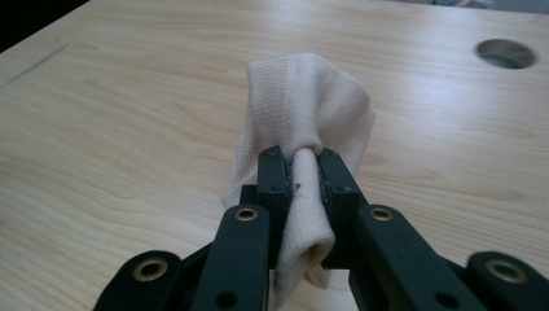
- Of the cloth seen at 311,110 and the point at 122,99, which lies nearer to the camera?
a) the cloth seen at 311,110
b) the point at 122,99
- a
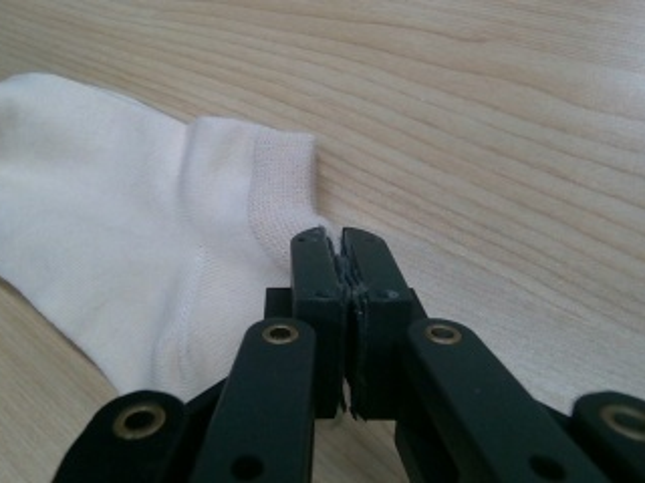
- Of the ribbed cuff seen at 281,186 and the point at 561,67, which lies nearer to the camera?
a) the ribbed cuff seen at 281,186
b) the point at 561,67
- a
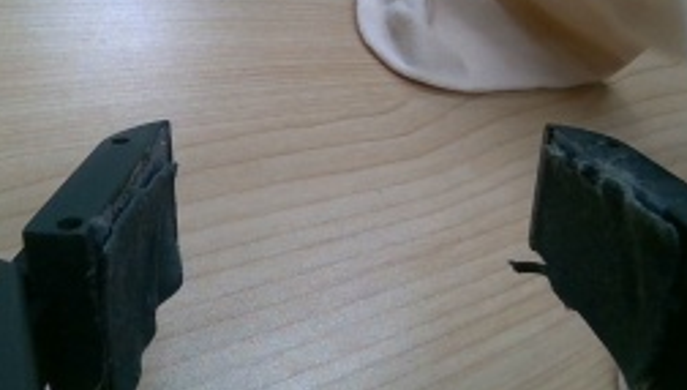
- Of the sock seen at 481,34 and the point at 83,96, which lies nearer to the camera?
a) the point at 83,96
b) the sock seen at 481,34
- a
